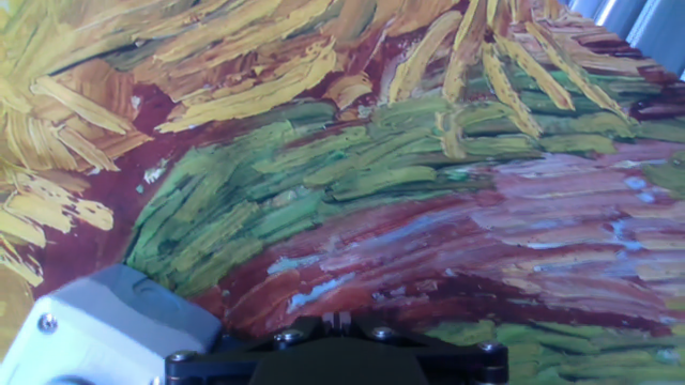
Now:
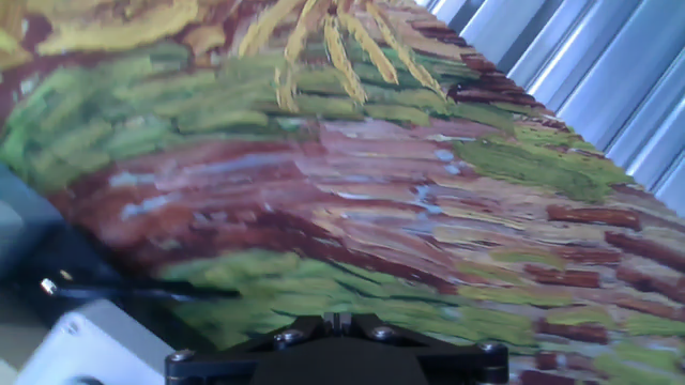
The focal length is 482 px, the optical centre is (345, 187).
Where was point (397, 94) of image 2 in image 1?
[574, 122]
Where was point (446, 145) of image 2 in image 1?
[636, 172]
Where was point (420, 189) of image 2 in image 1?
[615, 226]
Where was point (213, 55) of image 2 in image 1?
[361, 107]
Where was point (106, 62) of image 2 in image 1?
[241, 133]
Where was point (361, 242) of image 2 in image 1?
[560, 295]
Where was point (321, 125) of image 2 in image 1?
[494, 170]
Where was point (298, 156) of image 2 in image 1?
[474, 209]
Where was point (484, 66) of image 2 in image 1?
[664, 78]
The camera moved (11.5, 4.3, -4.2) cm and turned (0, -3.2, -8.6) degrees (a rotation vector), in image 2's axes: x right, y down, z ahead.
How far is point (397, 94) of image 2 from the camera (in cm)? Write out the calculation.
Same point in image 1: (574, 122)
Lens distortion: small
Corrected for the turn = (574, 122) rotated by (0, 3.2, 8.6) degrees = (615, 158)
Parallax in x = 615 - 397 = 218 px
Pixels from centre = 615 - 345 = 270 px
Depth = (focal length · move right - pixels from centre · move ahead) / parallax = (482 · 11.5 - 270 · (-4.2)) / 218 = (5543 - (-1134)) / 218 = 6677 / 218 = 30.6 cm
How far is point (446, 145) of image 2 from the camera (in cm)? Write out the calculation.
Same point in image 1: (636, 172)
Lens distortion: small
Corrected for the turn = (636, 172) rotated by (0, 3.2, 8.6) degrees = (673, 219)
Parallax in x = 673 - 446 = 227 px
Pixels from centre = 673 - 345 = 328 px
Depth = (focal length · move right - pixels from centre · move ahead) / parallax = (482 · 11.5 - 328 · (-4.2)) / 227 = (5543 - (-1377.6)) / 227 = 6920.6 / 227 = 30.5 cm
